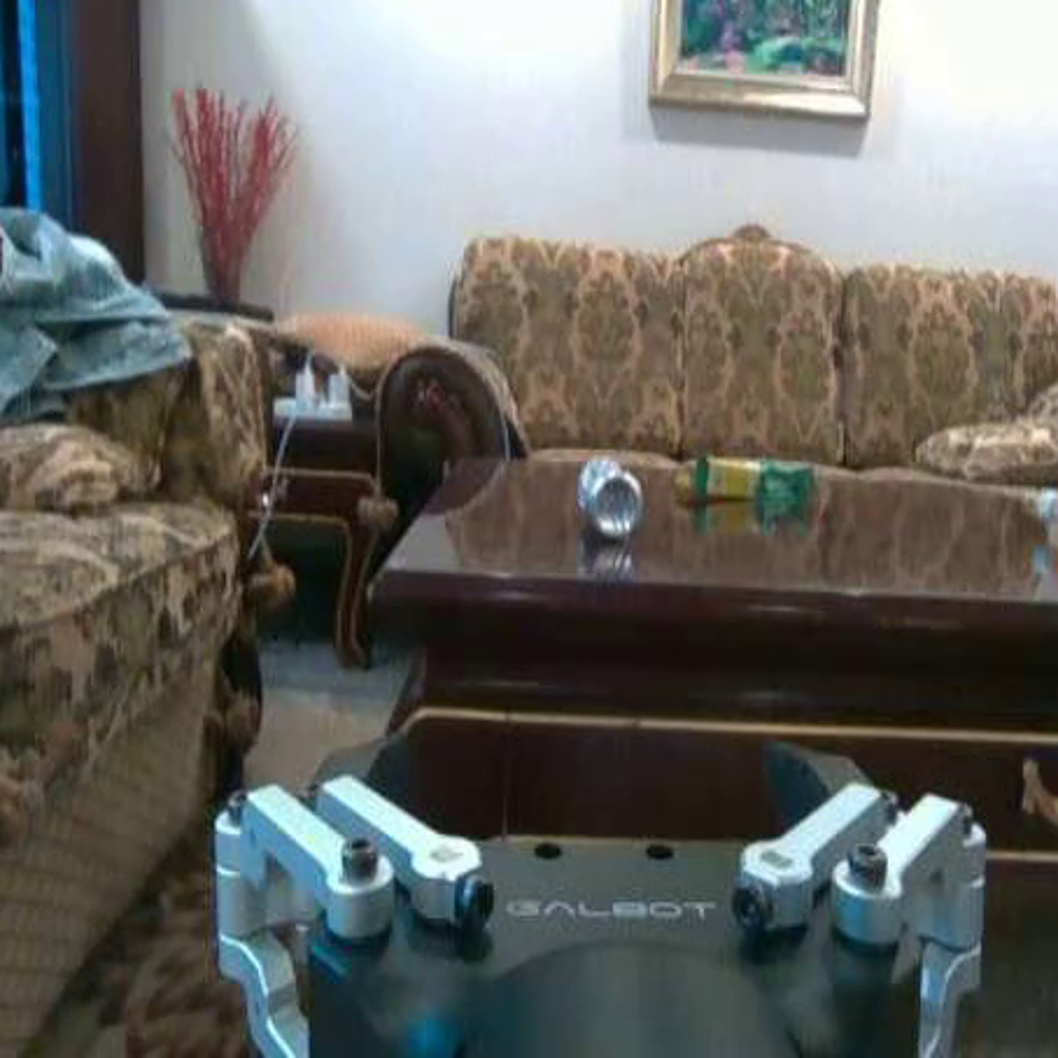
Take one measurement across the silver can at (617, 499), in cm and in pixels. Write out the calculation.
Physical span ≈ 6.8 cm
Endpoints: (579, 499), (642, 499)
Span in pixels = 642 - 579 = 63 px
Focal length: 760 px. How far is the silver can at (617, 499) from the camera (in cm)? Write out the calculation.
Distance = focal length * physical span / span in pixels = 760 * 6.8 / 63 = 82.0 cm
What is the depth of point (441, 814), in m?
0.73
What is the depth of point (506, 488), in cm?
112.9
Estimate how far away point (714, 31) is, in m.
2.73
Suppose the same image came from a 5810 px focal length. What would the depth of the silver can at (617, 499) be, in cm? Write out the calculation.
Distance = focal length * physical span / span in pixels = 5810 * 6.8 / 63 = 627.1 cm
